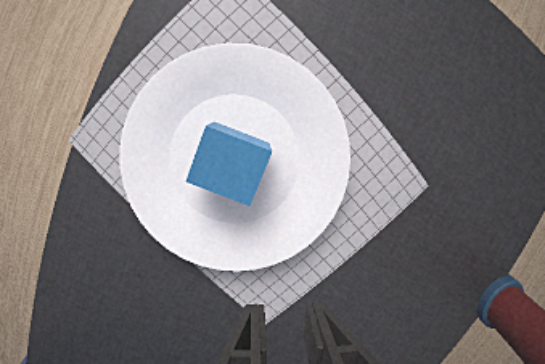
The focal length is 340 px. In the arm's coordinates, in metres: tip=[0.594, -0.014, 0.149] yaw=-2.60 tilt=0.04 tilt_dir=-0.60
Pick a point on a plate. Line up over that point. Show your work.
Plate: pixel (258, 110)
Spot straight below the gripper: (264, 168)
Error right in the picture ~ -0.006 m
Error up in the picture ~ 0.052 m
Picture right, in the arm's axes = (cos(yaw), sin(yaw)) = (cos(-2.60), sin(-2.60)) = (-0.857, -0.516)
Picture up, in the arm's axes = (-sin(yaw), cos(yaw)) = (0.516, -0.857)
Move = error right * picture right + error up * picture up = -0.006 * (-0.857, -0.516) + 0.052 * (0.516, -0.857) = (0.032, -0.041) m
New position = tip + move = (0.594, -0.014) + (0.032, -0.041) = (0.626, -0.055) m
Distance to move = sqrt(0.032**2 + (-0.041)**2) = 0.052 m
Lined up before moving (within 0.02 m)? 0.052 >= 0.02, so no
